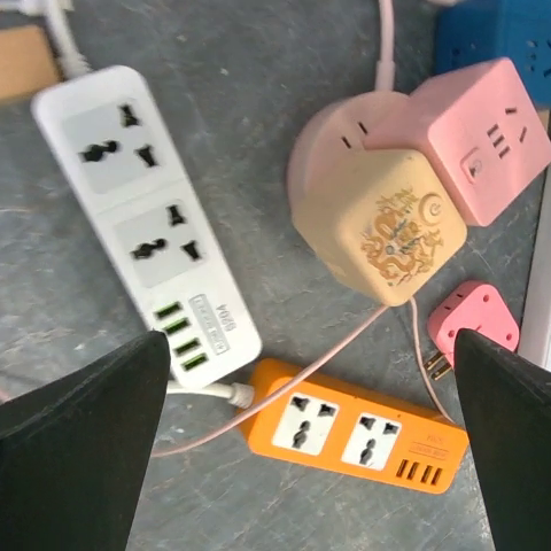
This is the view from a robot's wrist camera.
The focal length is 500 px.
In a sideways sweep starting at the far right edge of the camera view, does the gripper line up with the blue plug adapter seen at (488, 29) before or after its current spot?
before

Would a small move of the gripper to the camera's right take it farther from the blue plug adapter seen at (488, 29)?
no

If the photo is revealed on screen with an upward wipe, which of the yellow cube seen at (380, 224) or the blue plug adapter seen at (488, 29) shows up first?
the yellow cube

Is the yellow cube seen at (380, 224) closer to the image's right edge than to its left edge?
yes

